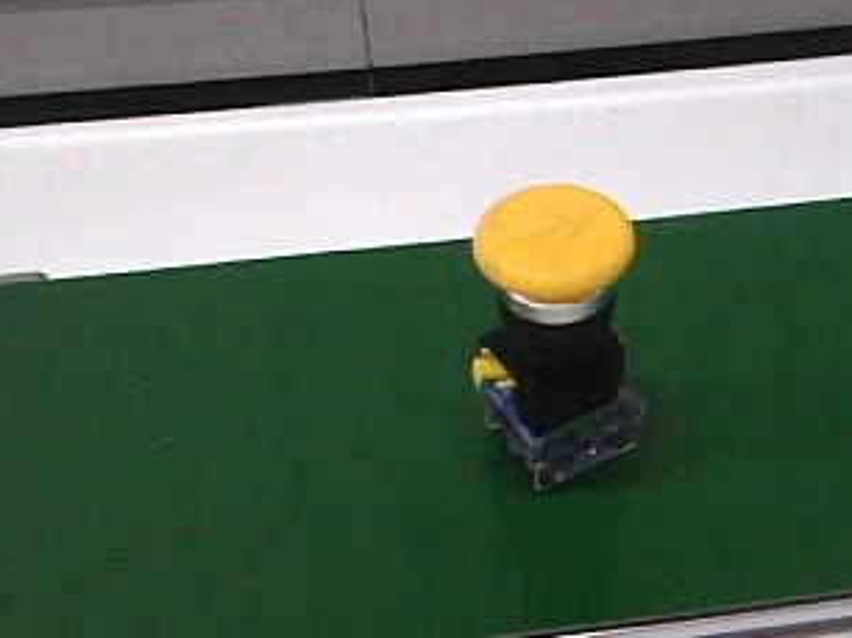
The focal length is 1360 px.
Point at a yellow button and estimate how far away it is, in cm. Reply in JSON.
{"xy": [552, 240], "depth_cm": 31.1}
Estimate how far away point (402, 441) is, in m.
0.375
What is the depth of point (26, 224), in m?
0.539
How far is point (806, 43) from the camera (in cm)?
61.4
